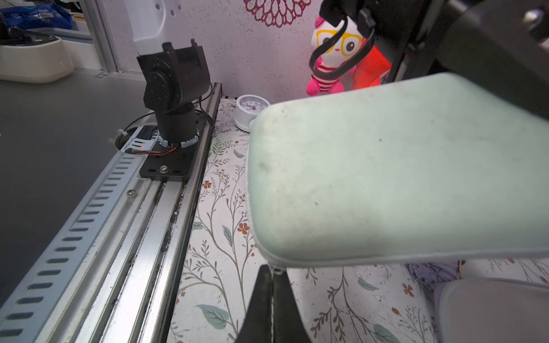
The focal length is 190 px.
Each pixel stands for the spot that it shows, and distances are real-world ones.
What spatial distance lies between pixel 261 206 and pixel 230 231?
192 mm

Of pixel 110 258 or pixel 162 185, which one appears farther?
pixel 162 185

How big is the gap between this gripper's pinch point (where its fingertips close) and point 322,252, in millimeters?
36

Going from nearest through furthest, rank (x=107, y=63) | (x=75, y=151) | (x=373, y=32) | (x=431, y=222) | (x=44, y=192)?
(x=431, y=222) → (x=373, y=32) → (x=44, y=192) → (x=75, y=151) → (x=107, y=63)

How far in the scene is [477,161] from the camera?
7.5 cm

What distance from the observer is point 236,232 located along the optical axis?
10.04 inches

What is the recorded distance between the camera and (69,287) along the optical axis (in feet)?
0.60

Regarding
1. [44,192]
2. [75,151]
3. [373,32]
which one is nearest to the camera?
[373,32]

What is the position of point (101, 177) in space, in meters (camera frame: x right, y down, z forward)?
(-0.251, 0.013, 0.282)

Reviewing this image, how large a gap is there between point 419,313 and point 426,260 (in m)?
0.22

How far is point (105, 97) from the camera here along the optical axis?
44.0cm

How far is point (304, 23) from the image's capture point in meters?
0.54

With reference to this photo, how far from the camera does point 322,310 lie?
0.674 ft

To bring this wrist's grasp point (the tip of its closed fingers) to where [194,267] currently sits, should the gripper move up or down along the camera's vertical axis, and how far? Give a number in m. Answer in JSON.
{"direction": "down", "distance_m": 0.054}

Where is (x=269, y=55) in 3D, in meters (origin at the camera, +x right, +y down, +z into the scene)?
(-0.007, -0.315, 0.578)

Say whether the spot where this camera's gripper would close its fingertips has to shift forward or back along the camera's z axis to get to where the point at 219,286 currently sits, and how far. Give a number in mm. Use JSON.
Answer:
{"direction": "forward", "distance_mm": 111}

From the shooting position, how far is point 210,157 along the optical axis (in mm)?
354

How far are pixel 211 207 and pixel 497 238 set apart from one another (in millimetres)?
269

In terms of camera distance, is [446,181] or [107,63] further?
[107,63]

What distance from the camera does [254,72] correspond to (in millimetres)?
601

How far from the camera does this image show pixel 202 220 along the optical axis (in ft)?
0.85

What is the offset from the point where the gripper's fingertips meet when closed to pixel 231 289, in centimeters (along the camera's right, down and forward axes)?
(-4.5, 7.1, 11.1)

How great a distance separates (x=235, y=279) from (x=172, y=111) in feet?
0.81

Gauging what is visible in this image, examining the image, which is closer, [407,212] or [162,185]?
[407,212]

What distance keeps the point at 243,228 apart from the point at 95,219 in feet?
0.59

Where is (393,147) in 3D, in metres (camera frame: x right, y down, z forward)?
(0.052, -0.008, 0.082)

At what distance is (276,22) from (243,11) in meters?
0.09
